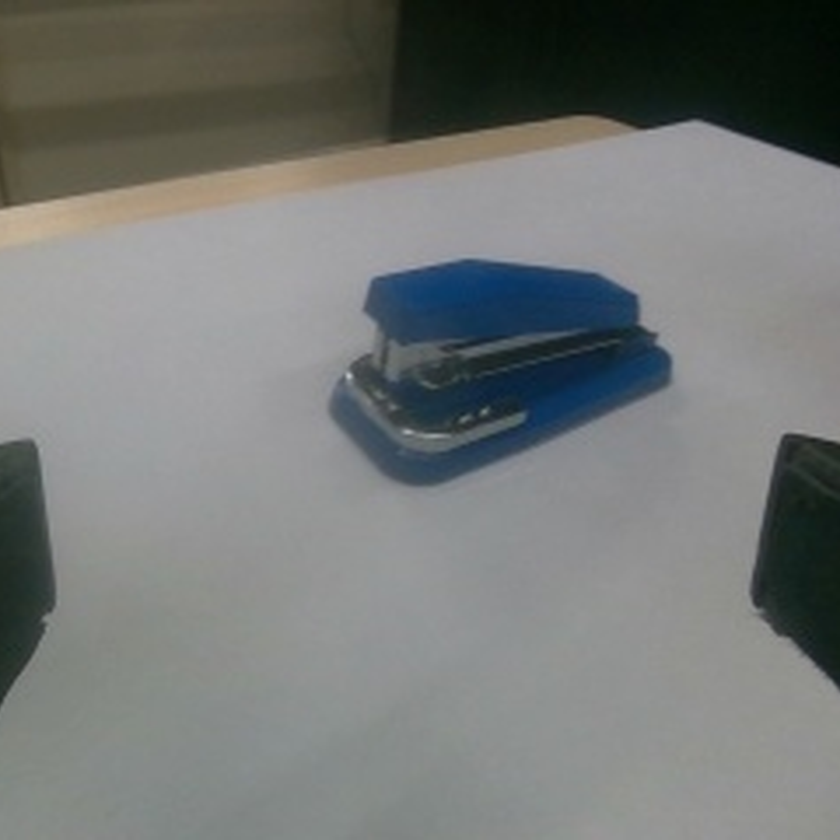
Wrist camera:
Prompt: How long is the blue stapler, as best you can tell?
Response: I'd put the blue stapler at 120 millimeters.

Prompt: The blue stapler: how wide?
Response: 68 millimeters or so.

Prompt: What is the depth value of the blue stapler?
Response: About 264 millimeters from the camera.

